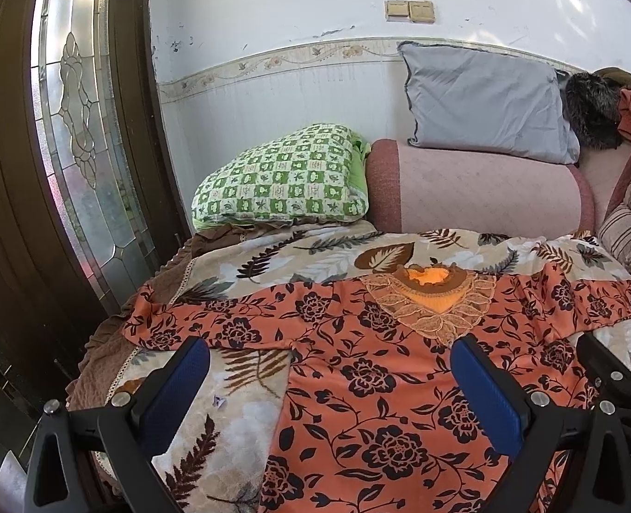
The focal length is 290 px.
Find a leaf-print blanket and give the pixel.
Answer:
(293, 258)

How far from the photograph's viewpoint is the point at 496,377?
7.4 centimetres

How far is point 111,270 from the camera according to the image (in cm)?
85.0

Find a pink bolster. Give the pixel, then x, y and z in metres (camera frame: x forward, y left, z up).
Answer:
(478, 188), at (0.693, -0.459, 0.193)

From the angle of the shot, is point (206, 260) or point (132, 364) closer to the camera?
point (132, 364)

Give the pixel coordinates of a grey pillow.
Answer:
[487,100]

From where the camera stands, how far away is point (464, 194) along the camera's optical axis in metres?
0.704

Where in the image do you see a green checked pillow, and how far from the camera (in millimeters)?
(283, 179), 739 millimeters

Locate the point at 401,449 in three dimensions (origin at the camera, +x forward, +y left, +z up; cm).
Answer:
(26.9, -10.0, -22.9)

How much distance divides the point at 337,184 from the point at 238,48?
75.3 centimetres

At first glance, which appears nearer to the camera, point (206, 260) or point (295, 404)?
point (295, 404)

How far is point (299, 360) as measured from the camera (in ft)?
1.313

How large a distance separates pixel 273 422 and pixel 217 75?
119.3 cm

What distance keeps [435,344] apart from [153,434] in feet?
1.428

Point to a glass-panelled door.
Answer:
[80, 123]

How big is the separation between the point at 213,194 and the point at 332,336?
0.555 metres

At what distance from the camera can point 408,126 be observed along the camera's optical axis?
898 millimetres

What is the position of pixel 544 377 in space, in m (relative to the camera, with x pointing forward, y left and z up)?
(0.291, -0.338, -0.181)

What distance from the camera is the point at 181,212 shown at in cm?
119.8

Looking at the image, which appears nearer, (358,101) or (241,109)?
(358,101)

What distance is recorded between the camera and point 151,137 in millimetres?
977

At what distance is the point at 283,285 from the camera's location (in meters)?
0.555
